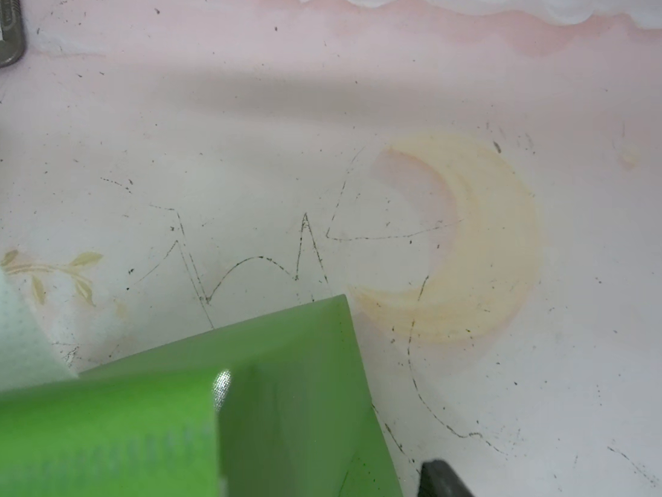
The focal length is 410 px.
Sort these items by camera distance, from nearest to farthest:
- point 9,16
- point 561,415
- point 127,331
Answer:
point 561,415, point 127,331, point 9,16

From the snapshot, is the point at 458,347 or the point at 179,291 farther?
the point at 179,291

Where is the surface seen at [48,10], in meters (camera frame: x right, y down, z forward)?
(-0.287, -0.224, 0.403)

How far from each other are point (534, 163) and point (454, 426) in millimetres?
190

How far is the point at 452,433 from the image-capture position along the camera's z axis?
277mm

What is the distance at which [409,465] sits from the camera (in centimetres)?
27.4

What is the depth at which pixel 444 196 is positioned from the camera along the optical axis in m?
0.316

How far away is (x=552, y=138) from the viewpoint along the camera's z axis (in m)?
0.317

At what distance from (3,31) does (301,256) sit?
37.4cm

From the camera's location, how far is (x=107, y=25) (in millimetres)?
390

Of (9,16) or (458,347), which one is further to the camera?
(9,16)

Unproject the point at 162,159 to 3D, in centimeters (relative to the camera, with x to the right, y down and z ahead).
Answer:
(-14.7, -7.2, 35.0)

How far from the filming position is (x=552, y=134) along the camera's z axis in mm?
318

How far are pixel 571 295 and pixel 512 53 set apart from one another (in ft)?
0.608

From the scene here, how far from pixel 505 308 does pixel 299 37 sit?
10.72 inches

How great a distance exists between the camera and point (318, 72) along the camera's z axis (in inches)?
13.85

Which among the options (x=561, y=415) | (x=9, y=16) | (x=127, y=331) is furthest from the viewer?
(x=9, y=16)

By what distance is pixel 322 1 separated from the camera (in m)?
0.368

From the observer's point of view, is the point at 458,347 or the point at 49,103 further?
the point at 49,103

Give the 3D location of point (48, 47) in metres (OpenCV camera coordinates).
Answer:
(-0.280, -0.185, 0.392)

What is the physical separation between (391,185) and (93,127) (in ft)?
0.901

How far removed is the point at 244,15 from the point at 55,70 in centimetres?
19.2

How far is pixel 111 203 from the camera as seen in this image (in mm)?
345
